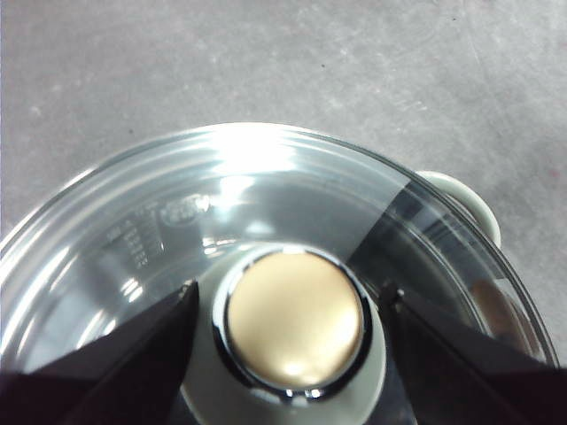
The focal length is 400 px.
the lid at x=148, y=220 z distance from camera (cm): 20.5
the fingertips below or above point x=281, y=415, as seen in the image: above
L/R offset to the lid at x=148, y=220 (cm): left by 7.2
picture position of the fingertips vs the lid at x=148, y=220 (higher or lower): lower
